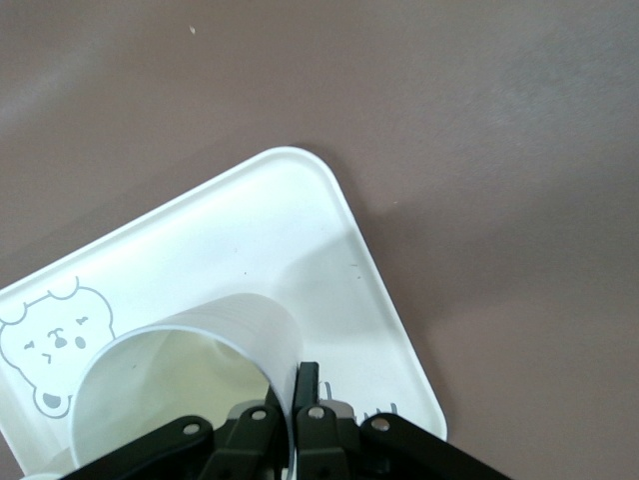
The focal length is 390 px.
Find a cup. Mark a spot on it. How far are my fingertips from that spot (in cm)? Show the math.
Where the fingertips would meet: pixel (296, 382), depth ≈ 16.4 cm
Cup: pixel (214, 357), depth ≈ 20.6 cm
Ahead = object depth - fingertip depth = 20.6 - 16.4 = 4.2 cm
Right of the fingertips ≈ -4.7 cm
Down from the fingertips ≈ 0.2 cm
Total distance = √(ahead² + right² + down²) = √(4.2² + (-4.7)² + 0.2²) = 6.3 cm
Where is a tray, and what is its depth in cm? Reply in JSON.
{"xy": [270, 229], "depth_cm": 24.6}
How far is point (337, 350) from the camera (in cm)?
25.0
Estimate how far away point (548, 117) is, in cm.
21.2
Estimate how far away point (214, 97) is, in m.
0.242
